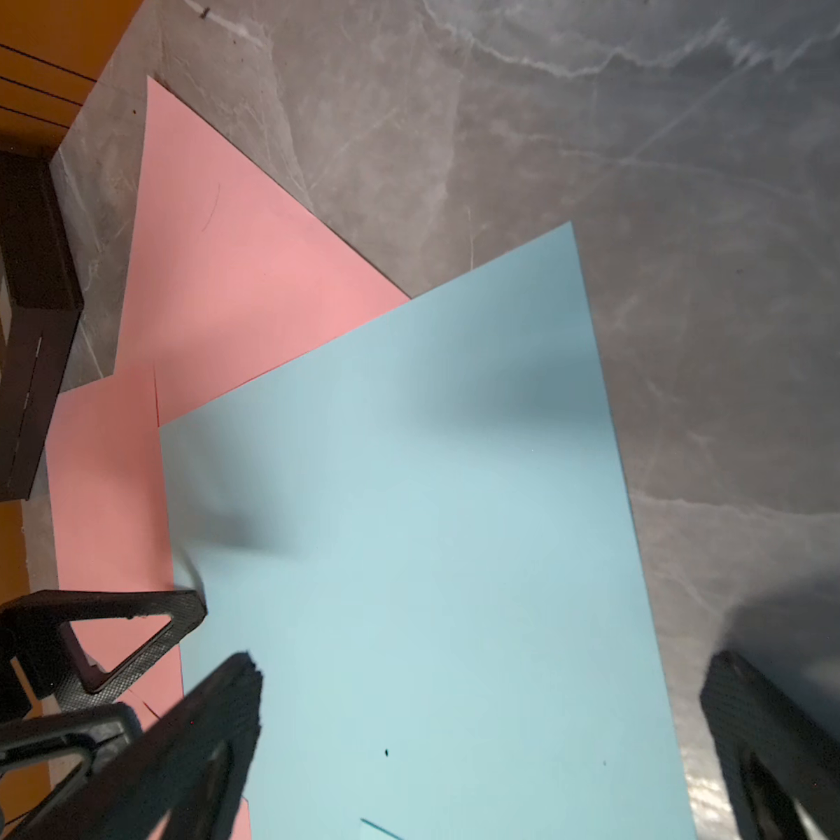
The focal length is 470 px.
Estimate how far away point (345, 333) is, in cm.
16.8
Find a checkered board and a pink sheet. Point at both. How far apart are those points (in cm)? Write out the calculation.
Checkered board: pixel (1, 317), depth ≈ 35.7 cm
Pink sheet: pixel (233, 292), depth ≈ 21.5 cm
Gap in the image plane ≈ 25.3 cm
Depth gap = 35.7 − 21.5 = 14.2 cm
Straight-line distance = √(gap in the image plane² + depth gap²) = √(25.3² + 14.2²) = 29.0 cm
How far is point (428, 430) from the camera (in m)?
0.146
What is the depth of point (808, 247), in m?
0.086
